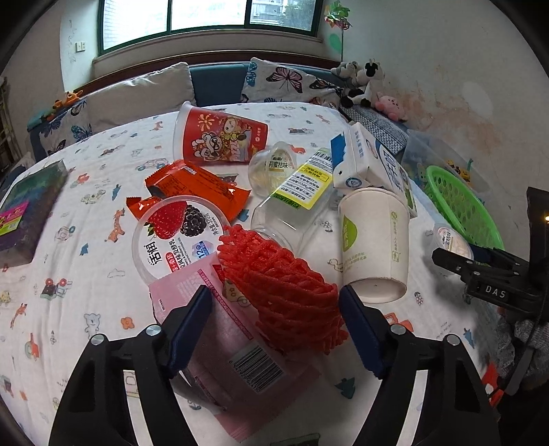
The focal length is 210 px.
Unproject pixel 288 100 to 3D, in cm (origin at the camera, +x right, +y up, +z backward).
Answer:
(8.1, 72.5, -99.0)

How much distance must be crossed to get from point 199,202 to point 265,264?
0.09 m

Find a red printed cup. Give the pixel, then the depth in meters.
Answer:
(220, 137), 0.231 meters

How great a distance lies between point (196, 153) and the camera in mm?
239

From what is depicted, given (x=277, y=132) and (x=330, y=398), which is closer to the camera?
(x=330, y=398)

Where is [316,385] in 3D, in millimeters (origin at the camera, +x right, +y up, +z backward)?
(31, -111, -124)

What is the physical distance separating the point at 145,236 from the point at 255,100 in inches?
42.64

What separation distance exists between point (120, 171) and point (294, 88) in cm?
106.1

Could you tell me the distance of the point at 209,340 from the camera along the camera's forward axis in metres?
0.11

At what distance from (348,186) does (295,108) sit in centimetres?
41.2

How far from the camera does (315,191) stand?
17.3 cm

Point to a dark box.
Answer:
(27, 213)

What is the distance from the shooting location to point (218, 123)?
22.6 cm

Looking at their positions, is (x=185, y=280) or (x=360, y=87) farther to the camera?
(x=360, y=87)

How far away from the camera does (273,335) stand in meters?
0.11

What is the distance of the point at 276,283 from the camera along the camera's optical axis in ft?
0.38

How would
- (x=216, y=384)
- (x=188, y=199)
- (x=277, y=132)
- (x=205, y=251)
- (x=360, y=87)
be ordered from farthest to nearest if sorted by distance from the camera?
(x=360, y=87), (x=277, y=132), (x=188, y=199), (x=205, y=251), (x=216, y=384)

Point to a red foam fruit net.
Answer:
(285, 292)

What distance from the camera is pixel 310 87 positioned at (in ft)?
3.24

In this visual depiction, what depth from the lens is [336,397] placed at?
117 millimetres

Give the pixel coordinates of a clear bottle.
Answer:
[295,202]

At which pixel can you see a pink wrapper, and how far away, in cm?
(233, 347), 10.9 cm

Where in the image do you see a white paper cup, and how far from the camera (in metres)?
(374, 244), 0.145 metres
